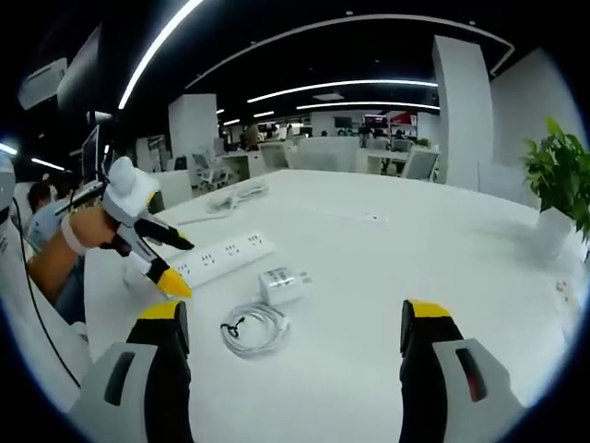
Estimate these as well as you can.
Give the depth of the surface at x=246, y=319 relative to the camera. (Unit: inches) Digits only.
8.3
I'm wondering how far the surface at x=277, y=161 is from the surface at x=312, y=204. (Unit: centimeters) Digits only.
162.3
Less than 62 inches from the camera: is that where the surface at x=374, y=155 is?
no
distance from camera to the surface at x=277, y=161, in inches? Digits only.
81.7
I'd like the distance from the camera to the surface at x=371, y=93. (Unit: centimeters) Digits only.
391.1
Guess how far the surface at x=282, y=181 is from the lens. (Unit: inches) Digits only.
36.0
